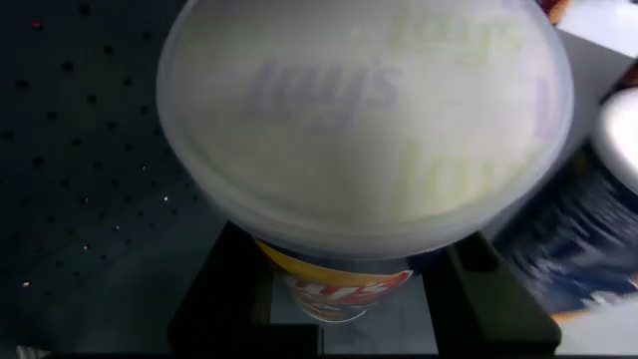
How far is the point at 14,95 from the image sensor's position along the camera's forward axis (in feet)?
0.671

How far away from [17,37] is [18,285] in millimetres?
209

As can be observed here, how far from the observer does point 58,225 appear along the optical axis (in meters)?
0.268

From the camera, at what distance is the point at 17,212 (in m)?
0.244

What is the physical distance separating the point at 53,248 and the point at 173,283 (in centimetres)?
10.3

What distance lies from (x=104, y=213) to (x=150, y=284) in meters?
0.078

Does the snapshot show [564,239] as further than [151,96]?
No

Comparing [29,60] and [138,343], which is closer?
[29,60]

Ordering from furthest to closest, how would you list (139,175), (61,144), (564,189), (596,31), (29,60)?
1. (596,31)
2. (139,175)
3. (61,144)
4. (29,60)
5. (564,189)

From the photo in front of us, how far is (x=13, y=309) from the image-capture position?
28.0cm

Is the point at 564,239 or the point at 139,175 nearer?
the point at 564,239

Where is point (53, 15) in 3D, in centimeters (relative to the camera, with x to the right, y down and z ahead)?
(-16.1, -10.1, 19.3)

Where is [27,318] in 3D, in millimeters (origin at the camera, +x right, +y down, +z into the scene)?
(-262, 120, 287)

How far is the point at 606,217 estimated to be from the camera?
0.452 ft

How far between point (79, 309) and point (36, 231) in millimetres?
85

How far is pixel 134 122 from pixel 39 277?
0.536 ft

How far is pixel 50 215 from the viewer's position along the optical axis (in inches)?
10.36

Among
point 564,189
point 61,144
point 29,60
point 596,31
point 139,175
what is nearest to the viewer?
point 564,189

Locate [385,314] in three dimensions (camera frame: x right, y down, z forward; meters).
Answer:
(0.056, 0.114, 0.285)

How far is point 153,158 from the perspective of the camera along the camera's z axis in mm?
293

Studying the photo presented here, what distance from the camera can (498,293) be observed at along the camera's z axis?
2.88 inches

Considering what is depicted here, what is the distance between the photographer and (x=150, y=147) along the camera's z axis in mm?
285

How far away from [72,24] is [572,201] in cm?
29.6
